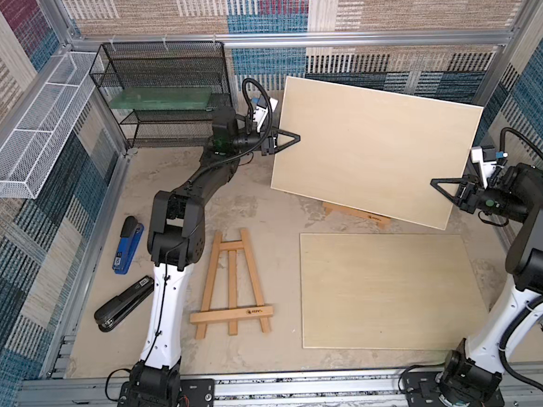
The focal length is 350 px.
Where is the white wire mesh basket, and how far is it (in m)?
(24, 158), 0.732 m
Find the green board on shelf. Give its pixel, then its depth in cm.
(130, 97), 100.3 cm
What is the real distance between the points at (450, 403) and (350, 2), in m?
0.943
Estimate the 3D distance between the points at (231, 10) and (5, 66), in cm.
52.0
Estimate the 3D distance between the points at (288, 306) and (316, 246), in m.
0.183
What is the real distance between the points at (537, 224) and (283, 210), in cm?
64.2
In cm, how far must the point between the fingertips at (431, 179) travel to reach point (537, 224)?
30.1
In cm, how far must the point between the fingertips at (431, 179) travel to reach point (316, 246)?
34.9
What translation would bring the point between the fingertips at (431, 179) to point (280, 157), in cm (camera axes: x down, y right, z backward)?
-5.7, -35.9, -10.0
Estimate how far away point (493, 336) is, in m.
0.617
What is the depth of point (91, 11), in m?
0.902
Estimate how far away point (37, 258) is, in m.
0.828
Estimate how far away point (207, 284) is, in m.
0.893
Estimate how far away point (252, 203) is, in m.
1.067
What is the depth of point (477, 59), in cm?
104.2
